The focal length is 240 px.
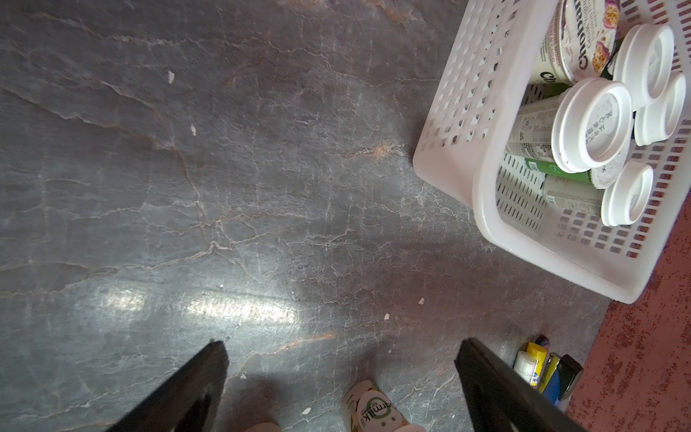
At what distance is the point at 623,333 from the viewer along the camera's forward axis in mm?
577

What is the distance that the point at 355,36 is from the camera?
186 millimetres

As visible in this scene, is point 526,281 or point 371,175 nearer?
point 371,175

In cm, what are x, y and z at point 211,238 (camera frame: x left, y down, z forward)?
(9.2, 1.6, 17.1)

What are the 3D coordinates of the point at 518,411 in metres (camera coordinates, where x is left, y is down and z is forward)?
(-0.047, 0.050, 0.065)

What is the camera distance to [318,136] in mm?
189

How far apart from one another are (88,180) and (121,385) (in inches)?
5.13

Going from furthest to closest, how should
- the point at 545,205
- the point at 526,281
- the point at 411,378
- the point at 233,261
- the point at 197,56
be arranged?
the point at 526,281 > the point at 545,205 > the point at 411,378 > the point at 233,261 > the point at 197,56

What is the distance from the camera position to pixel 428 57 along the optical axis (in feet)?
0.716

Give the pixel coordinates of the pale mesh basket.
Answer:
[481, 186]

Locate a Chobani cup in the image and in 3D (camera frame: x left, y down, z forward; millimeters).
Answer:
[583,36], at (-207, -142, 207)

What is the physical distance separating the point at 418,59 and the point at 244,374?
29.4 cm

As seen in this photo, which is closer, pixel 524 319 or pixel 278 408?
pixel 278 408

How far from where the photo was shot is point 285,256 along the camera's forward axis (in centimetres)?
19.7

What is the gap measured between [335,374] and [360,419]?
0.041 m

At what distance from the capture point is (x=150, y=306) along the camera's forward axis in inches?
6.41

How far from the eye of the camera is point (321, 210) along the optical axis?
0.203 meters

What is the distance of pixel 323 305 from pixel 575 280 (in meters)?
0.209

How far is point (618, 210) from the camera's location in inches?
10.44
